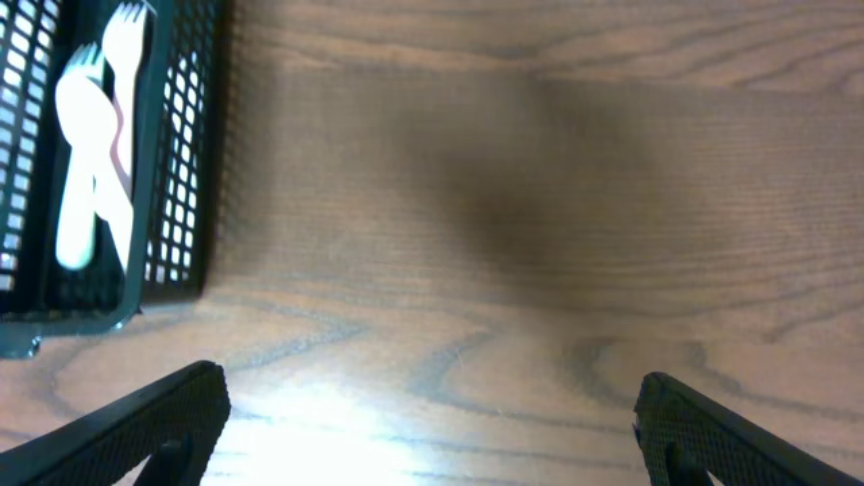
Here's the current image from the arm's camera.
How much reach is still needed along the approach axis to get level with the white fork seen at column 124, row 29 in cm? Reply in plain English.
25.8 centimeters from the fingertips.
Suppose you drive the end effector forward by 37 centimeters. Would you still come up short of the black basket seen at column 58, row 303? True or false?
False
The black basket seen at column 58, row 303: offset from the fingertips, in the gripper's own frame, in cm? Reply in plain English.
Go 23.2 centimeters left, 7.7 centimeters down and 15.7 centimeters forward.
